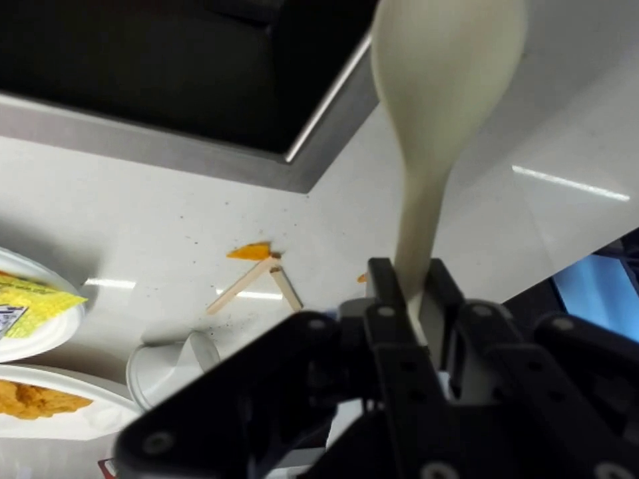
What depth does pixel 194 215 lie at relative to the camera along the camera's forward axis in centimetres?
21.0

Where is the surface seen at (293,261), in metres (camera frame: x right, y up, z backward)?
(-0.014, -0.012, -0.259)

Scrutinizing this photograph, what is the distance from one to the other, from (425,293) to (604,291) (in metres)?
2.86

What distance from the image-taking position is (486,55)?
0.435ft

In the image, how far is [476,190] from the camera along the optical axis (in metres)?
0.22

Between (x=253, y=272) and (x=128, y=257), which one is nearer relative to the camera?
(x=128, y=257)

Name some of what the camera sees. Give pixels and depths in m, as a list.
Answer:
- counter (317, 226): 0.232 m
- trash chute (151, 145): 0.169 m
- orange chip fragment (250, 252): 0.242 m

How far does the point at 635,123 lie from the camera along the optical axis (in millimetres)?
198

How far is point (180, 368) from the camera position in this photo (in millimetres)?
301

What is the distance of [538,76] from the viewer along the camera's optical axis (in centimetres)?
16.8

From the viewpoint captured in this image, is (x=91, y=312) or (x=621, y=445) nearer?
(x=621, y=445)

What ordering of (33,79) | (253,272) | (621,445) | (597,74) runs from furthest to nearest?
(253,272) → (597,74) → (33,79) → (621,445)

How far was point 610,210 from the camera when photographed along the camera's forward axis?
0.26 metres

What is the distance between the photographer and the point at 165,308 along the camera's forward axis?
28.5 centimetres

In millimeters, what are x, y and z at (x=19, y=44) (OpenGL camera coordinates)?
(-83, 54, -135)

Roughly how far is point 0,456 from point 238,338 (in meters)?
0.36

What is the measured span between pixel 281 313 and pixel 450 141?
200 mm

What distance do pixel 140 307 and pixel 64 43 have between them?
0.17m
